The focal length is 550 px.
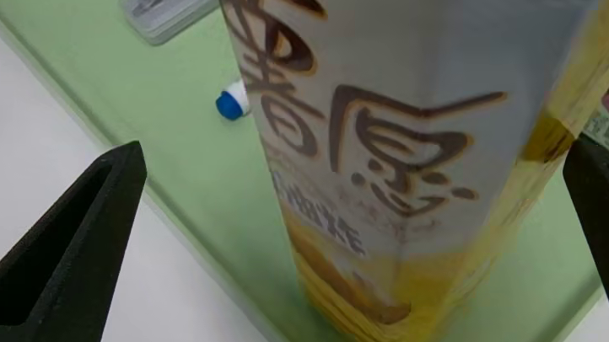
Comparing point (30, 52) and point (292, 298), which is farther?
point (30, 52)

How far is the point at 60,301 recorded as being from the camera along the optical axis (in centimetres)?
7.8

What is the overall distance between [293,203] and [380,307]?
0.127 ft

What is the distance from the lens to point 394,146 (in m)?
0.08

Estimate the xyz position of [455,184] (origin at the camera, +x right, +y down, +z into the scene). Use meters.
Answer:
(0.023, 0.002, 0.085)

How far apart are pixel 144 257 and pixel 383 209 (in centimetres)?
18.2

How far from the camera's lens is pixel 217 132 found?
11.13 inches

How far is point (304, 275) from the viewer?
196mm

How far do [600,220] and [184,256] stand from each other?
19.0 centimetres

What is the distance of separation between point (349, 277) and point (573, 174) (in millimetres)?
61

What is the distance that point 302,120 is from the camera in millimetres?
95

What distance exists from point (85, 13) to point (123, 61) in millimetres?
48

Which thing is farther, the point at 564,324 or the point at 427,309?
the point at 564,324

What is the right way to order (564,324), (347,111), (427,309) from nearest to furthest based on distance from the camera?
(347,111) < (427,309) < (564,324)

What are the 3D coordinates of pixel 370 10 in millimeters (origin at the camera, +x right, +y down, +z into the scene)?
(7, -18, 62)

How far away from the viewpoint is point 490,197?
89mm

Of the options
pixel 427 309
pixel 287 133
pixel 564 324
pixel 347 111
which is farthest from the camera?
pixel 564 324

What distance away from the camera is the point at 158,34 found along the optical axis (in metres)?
0.31

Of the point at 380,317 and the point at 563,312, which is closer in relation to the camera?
the point at 380,317

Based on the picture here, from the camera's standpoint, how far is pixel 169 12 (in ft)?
1.02

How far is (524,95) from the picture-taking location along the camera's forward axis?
67mm

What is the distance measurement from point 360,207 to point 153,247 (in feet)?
0.57

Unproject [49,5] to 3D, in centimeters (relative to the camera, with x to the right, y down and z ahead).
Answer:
(-15.7, -10.2, 33.8)
